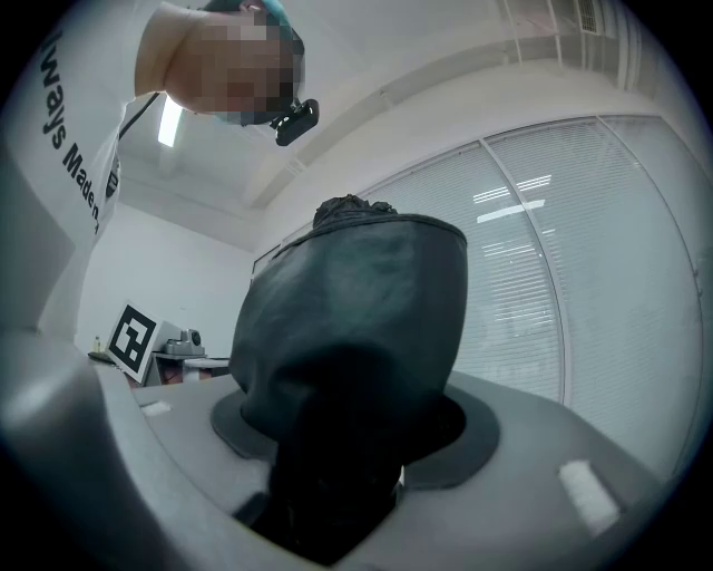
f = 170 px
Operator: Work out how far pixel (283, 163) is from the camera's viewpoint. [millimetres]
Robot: 2070 millimetres.
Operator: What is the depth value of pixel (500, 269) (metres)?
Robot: 0.710 metres.
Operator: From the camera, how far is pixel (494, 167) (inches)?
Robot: 30.8 inches.
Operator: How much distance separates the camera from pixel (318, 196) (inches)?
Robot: 73.0 inches.
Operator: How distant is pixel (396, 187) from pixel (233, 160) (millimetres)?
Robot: 2480 millimetres.
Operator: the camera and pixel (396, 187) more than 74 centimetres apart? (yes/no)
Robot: Yes.
